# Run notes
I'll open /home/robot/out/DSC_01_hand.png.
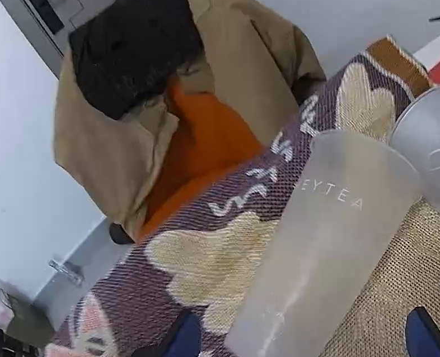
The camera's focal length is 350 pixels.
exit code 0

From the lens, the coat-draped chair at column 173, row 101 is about 72.6 centimetres away.
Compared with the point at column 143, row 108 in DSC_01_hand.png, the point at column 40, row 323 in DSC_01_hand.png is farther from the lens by 71.3 centimetres.
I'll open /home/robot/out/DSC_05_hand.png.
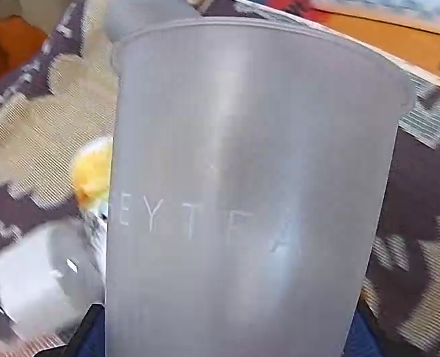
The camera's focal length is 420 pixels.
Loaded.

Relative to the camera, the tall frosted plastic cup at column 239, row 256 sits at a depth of 8.9 centimetres.
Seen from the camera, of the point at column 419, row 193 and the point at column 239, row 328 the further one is the point at column 419, row 193.
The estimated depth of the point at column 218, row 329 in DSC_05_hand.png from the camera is 9.0 centimetres.
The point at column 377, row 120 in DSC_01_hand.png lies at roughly 27.4 centimetres from the camera.
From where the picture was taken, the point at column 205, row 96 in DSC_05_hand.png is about 8.9 centimetres away.
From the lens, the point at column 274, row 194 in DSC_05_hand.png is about 8.8 centimetres away.
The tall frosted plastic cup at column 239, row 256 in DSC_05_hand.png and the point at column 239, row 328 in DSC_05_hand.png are 1.7 centimetres apart.
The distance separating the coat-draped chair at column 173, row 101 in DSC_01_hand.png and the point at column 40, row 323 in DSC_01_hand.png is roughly 137.1 centimetres.
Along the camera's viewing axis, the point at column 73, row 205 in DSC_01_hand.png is 149.3 centimetres out.
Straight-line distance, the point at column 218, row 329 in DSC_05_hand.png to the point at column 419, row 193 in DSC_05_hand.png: 23.6 centimetres.
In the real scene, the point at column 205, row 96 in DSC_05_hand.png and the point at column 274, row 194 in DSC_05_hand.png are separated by 2.6 centimetres, point to point.
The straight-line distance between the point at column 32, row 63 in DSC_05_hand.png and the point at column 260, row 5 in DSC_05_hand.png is 25.9 centimetres.
